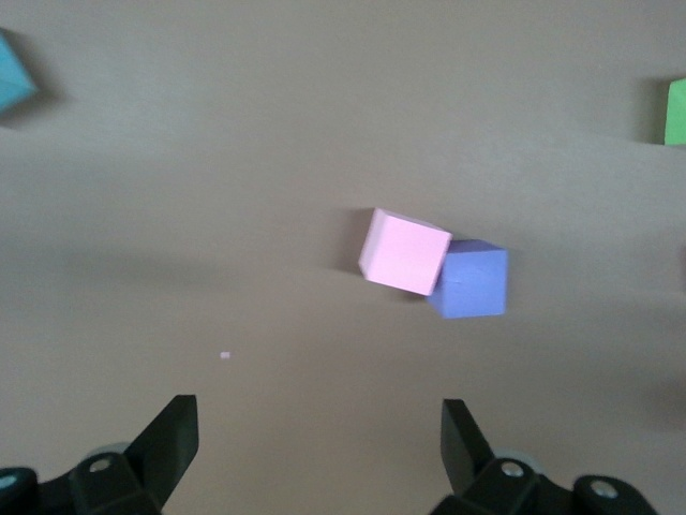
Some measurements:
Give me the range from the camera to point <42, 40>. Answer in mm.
361 millimeters
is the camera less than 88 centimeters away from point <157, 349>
yes
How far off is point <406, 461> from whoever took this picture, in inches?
18.2 inches
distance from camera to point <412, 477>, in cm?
46.7 centimeters
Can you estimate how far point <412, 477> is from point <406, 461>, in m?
0.022 meters
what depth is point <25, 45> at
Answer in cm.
36.0 centimeters
